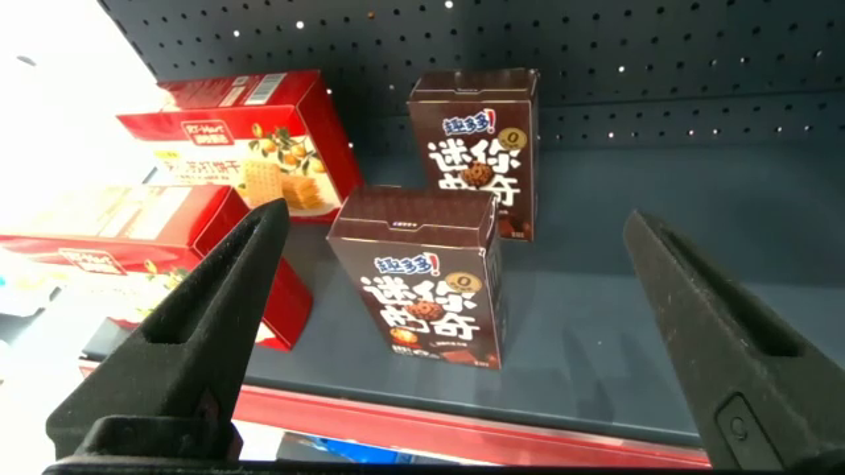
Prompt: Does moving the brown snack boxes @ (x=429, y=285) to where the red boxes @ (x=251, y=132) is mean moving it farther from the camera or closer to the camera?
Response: farther

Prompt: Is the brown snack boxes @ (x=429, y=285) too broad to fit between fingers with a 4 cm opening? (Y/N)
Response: Y

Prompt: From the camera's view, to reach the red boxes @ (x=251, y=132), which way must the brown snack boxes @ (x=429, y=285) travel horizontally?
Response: left

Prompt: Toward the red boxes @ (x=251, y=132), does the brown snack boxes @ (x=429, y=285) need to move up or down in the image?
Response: up

